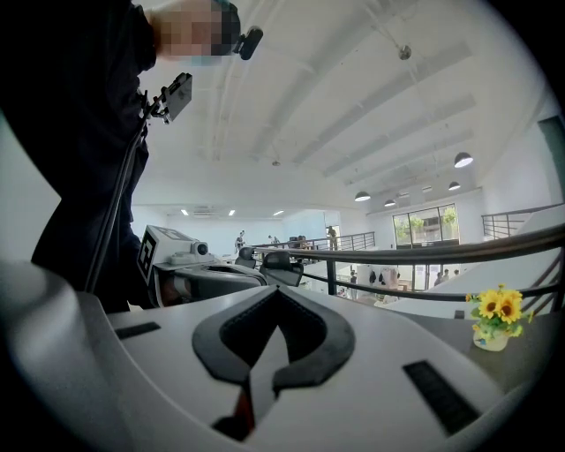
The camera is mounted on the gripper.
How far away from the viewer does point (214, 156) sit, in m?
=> 3.110 m
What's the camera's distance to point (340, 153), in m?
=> 3.801 m
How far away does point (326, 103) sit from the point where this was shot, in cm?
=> 211.4 cm
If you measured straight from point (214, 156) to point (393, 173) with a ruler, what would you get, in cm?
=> 642.2 cm
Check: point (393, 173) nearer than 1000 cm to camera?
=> yes
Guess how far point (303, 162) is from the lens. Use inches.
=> 160.7 in
